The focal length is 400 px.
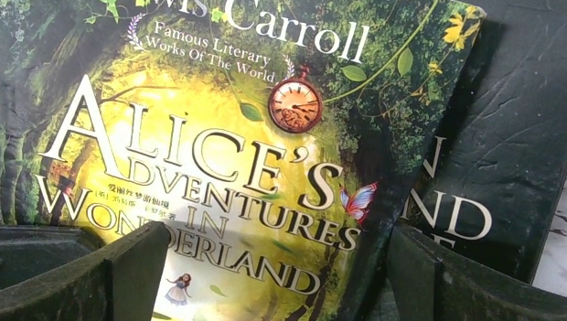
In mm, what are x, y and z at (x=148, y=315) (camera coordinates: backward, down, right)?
(-128, 51, -44)

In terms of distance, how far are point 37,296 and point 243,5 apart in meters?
0.090

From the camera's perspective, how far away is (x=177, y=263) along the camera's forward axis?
0.154 metres

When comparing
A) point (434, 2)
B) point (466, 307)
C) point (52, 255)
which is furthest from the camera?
point (52, 255)

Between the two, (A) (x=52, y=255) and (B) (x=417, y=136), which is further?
(A) (x=52, y=255)

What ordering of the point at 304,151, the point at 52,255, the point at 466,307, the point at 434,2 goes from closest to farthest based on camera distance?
the point at 466,307, the point at 434,2, the point at 304,151, the point at 52,255

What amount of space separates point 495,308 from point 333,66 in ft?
0.255

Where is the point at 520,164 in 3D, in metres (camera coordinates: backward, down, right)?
(-0.122, 0.001, 0.074)

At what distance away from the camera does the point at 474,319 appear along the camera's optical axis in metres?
0.076

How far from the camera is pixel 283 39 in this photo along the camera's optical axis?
11.9 centimetres

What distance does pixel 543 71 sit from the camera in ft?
0.383

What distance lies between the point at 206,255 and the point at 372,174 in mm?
70

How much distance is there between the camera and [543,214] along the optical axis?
0.394 ft

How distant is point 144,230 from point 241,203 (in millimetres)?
33

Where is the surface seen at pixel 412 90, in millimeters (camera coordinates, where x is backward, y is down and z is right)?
(-118, -21, 39)

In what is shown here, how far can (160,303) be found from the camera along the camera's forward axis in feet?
0.532

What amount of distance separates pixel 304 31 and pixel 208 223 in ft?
0.246

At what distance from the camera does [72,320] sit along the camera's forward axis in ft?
0.274

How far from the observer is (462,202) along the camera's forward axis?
0.439 feet

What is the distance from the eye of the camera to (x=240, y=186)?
0.138m

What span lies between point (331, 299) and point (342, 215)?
0.036 metres

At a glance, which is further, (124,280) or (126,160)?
(126,160)

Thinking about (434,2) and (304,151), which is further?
(304,151)
